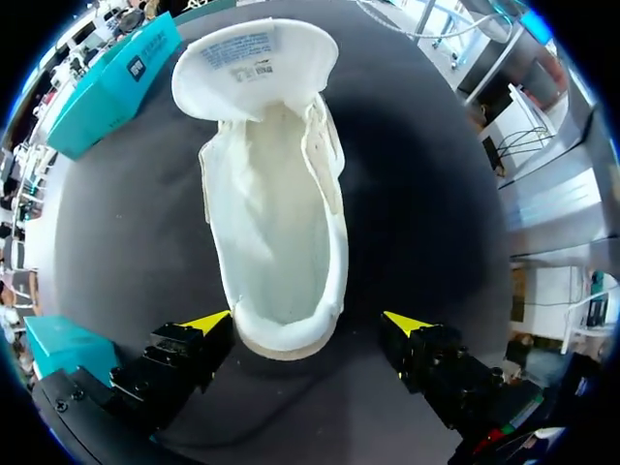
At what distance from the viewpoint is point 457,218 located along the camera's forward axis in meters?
0.21

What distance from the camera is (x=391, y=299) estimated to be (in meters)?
0.20

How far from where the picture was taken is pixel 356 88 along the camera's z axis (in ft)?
0.80

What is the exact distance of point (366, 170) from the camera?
0.22m

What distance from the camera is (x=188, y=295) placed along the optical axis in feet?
0.64

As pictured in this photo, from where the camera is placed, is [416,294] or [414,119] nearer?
[416,294]

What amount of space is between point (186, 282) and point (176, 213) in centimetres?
8.3

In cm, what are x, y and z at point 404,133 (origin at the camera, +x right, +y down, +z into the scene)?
(13.0, -14.1, 23.1)

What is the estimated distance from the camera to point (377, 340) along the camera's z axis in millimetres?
190

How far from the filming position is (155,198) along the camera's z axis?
0.21 meters

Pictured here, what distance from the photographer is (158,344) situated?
5.6cm

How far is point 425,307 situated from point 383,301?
0.185 ft

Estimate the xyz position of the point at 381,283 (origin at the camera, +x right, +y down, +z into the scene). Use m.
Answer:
(0.076, 0.048, 0.200)

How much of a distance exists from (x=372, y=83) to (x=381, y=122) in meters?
0.09

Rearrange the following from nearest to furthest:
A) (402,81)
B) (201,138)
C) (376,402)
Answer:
(376,402)
(201,138)
(402,81)

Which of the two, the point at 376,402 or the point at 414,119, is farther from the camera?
the point at 414,119

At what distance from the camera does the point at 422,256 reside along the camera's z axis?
205 millimetres

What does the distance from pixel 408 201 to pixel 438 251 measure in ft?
0.23

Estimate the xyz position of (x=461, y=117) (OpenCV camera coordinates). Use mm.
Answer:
(276, -216, 244)

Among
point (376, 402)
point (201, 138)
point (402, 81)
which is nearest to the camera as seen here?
point (376, 402)

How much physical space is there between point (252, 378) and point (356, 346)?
12.1cm

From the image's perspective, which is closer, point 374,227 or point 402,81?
point 374,227

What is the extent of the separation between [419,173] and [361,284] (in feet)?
0.51
